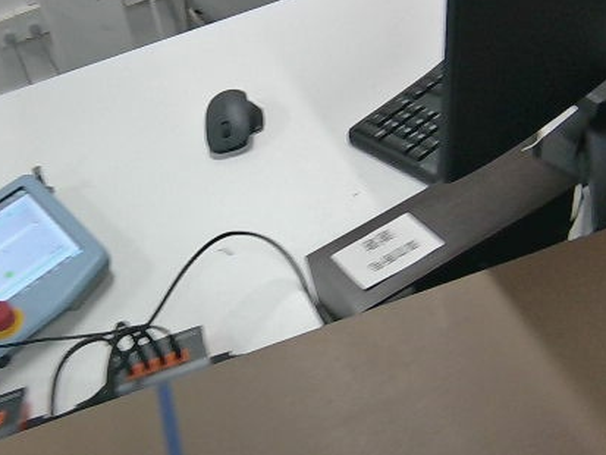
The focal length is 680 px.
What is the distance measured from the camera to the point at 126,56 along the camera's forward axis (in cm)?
98.9

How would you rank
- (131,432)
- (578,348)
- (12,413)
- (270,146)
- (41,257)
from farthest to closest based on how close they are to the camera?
(270,146) > (41,257) > (12,413) > (131,432) > (578,348)

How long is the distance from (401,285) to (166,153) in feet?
1.405

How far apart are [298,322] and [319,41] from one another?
463 mm

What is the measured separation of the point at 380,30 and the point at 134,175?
371 millimetres

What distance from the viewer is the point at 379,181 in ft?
2.351

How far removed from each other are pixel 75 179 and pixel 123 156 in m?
0.072

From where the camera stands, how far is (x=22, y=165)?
883 millimetres

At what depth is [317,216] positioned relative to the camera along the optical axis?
2.318 ft

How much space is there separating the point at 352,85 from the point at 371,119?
0.108 m

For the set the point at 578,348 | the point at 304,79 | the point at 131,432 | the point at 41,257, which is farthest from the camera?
the point at 304,79

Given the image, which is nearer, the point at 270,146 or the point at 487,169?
the point at 487,169

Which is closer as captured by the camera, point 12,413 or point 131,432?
point 131,432

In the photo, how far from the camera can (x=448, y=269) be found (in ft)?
1.674

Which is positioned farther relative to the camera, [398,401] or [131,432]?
[131,432]

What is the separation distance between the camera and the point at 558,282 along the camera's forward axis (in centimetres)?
46.5

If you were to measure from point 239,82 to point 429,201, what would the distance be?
0.416 meters

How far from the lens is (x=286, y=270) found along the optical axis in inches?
25.37

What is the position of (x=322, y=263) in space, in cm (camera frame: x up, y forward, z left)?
(-2.9, 54.5, -1.5)

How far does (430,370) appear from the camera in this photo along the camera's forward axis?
1.489ft

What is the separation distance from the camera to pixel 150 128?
0.879m

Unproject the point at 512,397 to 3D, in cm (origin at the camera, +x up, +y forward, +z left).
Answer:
(-10.3, 42.6, -12.7)

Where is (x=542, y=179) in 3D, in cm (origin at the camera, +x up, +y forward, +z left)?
(3.7, 54.3, -18.4)
